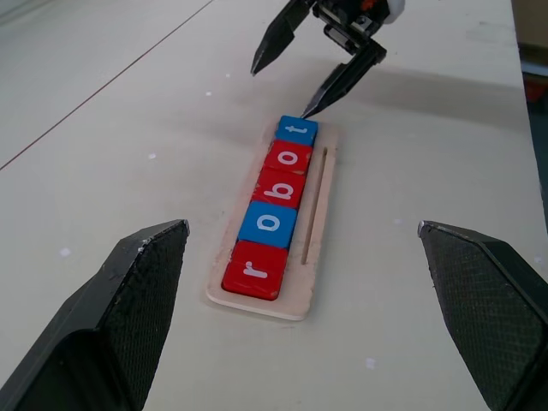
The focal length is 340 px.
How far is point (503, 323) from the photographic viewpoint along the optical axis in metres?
0.07

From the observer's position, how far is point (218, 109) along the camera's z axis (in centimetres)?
30.4

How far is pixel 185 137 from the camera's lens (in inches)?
11.06

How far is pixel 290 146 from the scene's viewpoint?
0.26 metres

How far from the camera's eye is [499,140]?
28.5 cm

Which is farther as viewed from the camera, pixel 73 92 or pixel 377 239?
pixel 73 92

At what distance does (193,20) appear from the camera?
1.369 feet

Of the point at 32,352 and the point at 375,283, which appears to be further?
the point at 375,283

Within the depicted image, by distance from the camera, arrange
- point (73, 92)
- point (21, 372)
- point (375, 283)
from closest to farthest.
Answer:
point (21, 372) < point (375, 283) < point (73, 92)

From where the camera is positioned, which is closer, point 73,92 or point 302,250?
point 302,250

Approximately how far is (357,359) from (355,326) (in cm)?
1.7

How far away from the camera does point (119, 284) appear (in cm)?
6.4

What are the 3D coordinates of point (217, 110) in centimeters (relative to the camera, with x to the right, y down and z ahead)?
(-4.9, -8.7, 30.4)

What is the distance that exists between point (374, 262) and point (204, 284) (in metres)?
0.10

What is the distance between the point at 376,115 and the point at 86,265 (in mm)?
256

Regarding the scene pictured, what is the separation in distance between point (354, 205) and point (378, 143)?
7.2 centimetres

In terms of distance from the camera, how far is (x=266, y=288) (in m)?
0.19

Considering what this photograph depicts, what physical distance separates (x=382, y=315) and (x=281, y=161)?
12.6cm

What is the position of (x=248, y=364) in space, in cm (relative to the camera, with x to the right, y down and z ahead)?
(-1.2, 8.0, 17.1)

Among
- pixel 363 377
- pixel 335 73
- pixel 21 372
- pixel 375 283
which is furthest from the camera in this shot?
pixel 335 73

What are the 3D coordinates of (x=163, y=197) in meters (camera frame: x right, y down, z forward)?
(-0.078, -0.006, 0.240)

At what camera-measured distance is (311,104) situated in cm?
27.5

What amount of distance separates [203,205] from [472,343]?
188 millimetres
